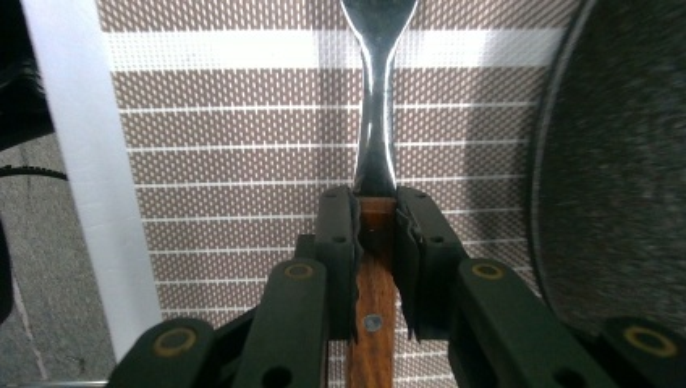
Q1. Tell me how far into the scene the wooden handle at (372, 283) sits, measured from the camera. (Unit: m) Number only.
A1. 0.093

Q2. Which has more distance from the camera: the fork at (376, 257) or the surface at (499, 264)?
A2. fork at (376, 257)

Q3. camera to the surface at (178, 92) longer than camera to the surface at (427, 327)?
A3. Yes

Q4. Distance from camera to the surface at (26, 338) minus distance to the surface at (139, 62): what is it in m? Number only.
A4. 0.754

